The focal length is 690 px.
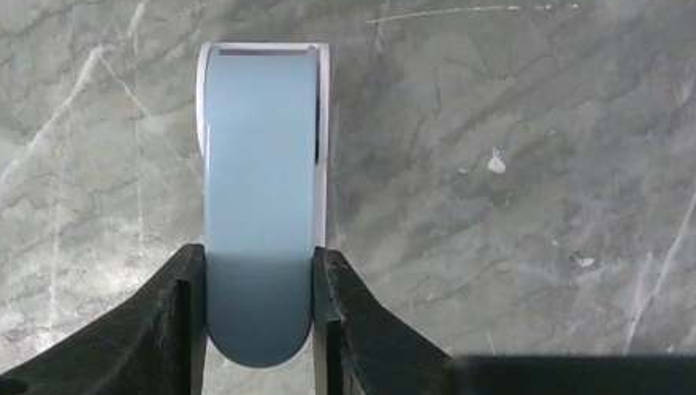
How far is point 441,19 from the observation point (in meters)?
0.16

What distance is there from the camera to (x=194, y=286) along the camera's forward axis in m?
0.13

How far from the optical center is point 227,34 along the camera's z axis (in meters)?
0.16

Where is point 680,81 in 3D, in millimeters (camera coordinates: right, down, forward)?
(79, -28, 171)

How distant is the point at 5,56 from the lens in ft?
0.51

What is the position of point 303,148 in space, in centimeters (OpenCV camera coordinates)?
(-0.9, -1.0, 13.4)

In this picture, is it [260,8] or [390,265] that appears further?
[390,265]

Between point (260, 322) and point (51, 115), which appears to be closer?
point (260, 322)

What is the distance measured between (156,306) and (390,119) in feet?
0.27

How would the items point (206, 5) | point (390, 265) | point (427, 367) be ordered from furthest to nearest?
point (390, 265), point (206, 5), point (427, 367)

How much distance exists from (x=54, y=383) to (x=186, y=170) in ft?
0.31

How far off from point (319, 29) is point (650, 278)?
0.356ft

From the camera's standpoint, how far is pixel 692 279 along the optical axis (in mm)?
189

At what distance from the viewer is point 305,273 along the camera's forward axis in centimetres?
13.8

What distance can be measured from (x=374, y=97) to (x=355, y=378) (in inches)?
3.86

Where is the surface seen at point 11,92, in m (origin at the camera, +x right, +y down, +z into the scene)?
(-0.081, -0.025, 0.159)

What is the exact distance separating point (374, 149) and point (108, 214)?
69mm

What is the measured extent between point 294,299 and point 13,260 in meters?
0.08

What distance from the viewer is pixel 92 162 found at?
166mm

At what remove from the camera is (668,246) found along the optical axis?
185mm

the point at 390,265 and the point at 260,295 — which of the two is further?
the point at 390,265

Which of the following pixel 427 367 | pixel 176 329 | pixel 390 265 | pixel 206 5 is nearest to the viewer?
pixel 427 367

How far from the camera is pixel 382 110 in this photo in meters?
0.17
